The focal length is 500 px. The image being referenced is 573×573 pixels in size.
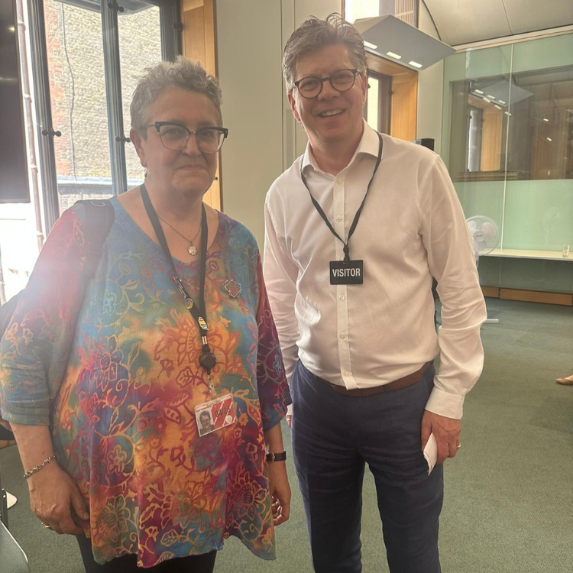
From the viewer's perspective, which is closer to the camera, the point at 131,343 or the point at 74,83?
the point at 131,343

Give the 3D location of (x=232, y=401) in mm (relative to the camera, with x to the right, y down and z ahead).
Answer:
(-110, 235, 1029)

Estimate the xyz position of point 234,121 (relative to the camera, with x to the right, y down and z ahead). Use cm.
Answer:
(-42, -133, 406)

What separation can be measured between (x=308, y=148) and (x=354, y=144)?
0.47 ft

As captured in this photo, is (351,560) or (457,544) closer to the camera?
(351,560)

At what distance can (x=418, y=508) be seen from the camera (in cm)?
128

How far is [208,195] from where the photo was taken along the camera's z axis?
4.09 m

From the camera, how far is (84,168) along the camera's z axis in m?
3.31

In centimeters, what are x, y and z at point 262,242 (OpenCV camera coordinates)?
(-21, -38, 440)

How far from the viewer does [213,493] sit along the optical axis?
1021mm

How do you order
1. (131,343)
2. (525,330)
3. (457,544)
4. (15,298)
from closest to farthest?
(131,343), (15,298), (457,544), (525,330)

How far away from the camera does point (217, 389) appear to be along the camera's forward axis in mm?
1010

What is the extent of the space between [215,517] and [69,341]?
1.51ft

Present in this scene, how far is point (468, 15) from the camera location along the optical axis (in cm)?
709

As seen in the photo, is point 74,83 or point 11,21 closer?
point 11,21

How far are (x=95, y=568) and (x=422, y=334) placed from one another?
2.98 ft

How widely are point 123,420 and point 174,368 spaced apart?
129 millimetres

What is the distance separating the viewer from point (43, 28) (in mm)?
2957

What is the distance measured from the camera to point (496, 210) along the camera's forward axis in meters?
7.48

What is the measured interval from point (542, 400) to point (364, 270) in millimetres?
3000

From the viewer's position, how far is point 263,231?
436 centimetres

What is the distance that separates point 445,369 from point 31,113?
9.38 ft

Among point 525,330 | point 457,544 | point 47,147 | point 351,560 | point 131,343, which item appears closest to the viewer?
point 131,343
